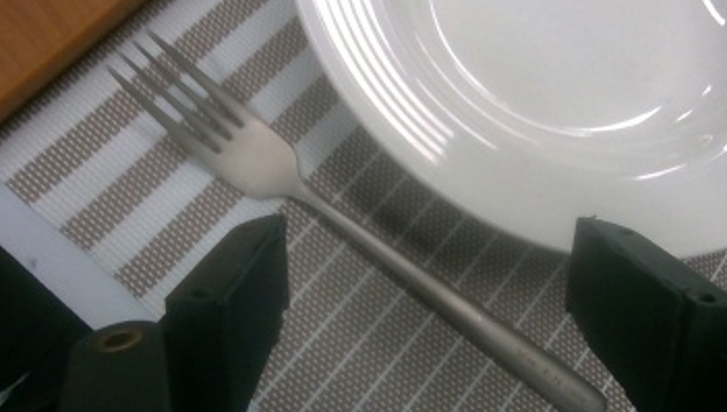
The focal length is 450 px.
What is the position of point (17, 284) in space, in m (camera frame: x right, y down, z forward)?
(-0.108, 0.025, 0.145)

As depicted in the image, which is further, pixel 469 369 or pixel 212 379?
pixel 469 369

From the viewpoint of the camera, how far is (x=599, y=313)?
0.09 meters

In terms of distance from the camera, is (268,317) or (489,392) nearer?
(268,317)

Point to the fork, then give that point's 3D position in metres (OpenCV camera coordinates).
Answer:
(454,305), at (0.031, 0.034, 0.151)

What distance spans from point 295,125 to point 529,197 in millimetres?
83

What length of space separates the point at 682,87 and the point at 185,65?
183mm

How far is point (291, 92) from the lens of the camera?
0.532 ft

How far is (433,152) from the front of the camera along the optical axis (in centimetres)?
12.5

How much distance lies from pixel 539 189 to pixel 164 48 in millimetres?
133

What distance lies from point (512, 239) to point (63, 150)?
155 millimetres

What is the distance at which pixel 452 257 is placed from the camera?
157mm

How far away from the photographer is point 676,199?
137 millimetres

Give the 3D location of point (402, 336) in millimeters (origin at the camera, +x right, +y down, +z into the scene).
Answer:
(13, 44, 151)

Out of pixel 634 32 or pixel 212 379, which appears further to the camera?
pixel 634 32

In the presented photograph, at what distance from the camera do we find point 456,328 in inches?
5.98

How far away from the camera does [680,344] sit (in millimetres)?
64

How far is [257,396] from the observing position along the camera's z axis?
14.4 cm

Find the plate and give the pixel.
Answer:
(570, 87)
